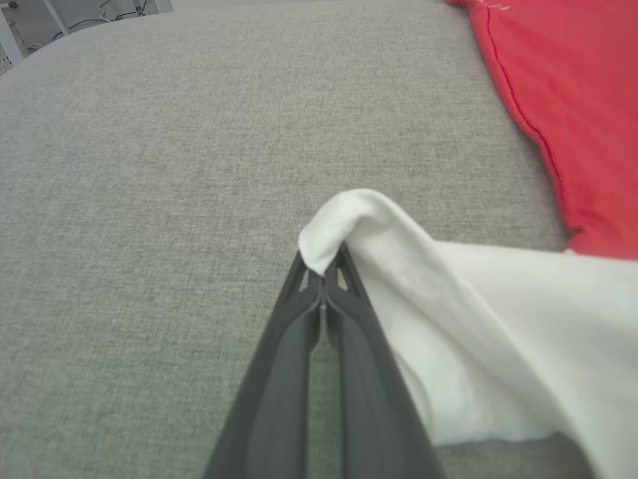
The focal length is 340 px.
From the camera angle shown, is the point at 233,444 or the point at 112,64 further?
the point at 112,64

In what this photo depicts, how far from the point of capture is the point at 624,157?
136 millimetres

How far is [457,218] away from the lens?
5.04 inches

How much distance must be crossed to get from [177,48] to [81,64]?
80 millimetres

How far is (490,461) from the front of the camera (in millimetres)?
90

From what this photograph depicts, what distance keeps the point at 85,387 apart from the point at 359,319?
0.311ft

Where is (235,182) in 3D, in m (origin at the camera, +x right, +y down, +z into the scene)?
(-0.037, -0.026, 0.147)

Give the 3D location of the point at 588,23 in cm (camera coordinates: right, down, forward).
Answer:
(17.7, -14.2, 20.8)

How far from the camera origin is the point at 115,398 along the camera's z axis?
0.338ft

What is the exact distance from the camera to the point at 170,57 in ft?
0.738

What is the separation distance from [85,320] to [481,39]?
248 mm

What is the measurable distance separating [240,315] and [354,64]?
0.162 m

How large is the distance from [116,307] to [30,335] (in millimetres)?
33

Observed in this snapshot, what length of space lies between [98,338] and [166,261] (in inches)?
1.36

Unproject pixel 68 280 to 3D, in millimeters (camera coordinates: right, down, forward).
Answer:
(-98, 16, 126)

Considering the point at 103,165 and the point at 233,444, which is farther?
the point at 103,165

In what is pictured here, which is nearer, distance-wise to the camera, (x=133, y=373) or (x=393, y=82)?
(x=133, y=373)

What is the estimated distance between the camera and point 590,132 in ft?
0.476

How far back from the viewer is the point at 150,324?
115 mm

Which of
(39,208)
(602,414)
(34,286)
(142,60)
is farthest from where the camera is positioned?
(142,60)

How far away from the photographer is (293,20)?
24.6cm

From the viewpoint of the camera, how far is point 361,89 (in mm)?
179

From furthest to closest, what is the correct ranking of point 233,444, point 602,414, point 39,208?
point 39,208 → point 602,414 → point 233,444
